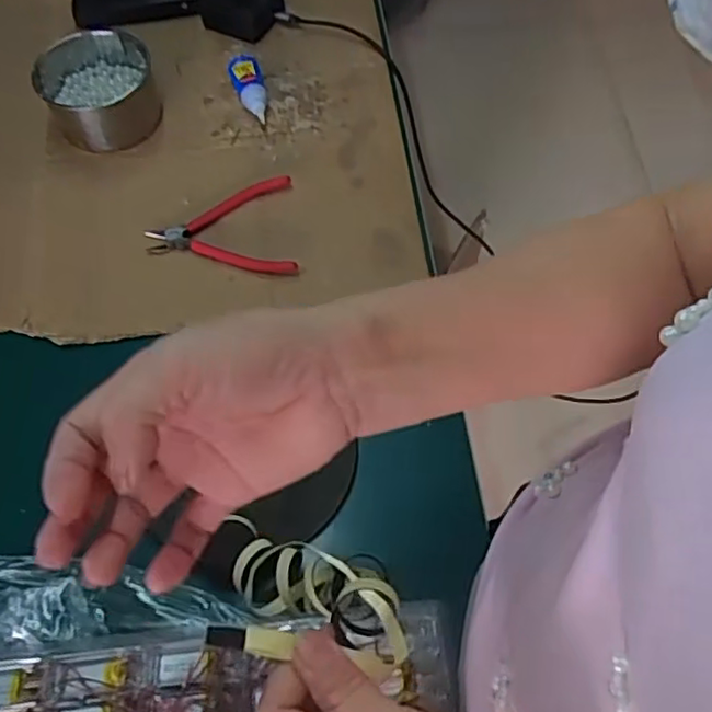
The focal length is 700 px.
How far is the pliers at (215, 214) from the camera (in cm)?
69.6
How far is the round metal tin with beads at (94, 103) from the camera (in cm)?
79.2
